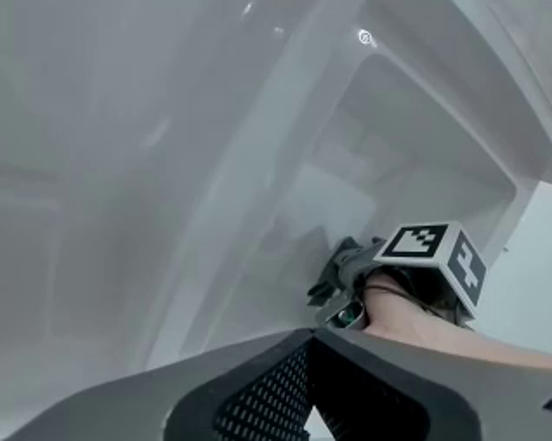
- Estimate how far from the lens the surface at (459, 198) is. Use metres. A rough figure will do.
- approx. 0.27 m
- distance the surface at (351, 205) and the surface at (493, 160)
Use metres. A rough figure will do.
- approx. 0.20 m
- Answer this for the image: the surface at (346, 183) closer to the camera than the surface at (493, 160)? (yes/no)
- no
- What distance separates the surface at (419, 209) from the camera? Use metres. A rough figure will do.
- approx. 0.32 m
- Pick the farther one: the surface at (351, 205) or the surface at (519, 249).
- the surface at (519, 249)
- How far back from the lens is the surface at (328, 146)? Use metres. A rough figure will do.
- approx. 0.32 m
- Measure how far the surface at (459, 198) and the surface at (419, 209) are from each other. Use metres. A rough figure will do.
- approx. 0.06 m
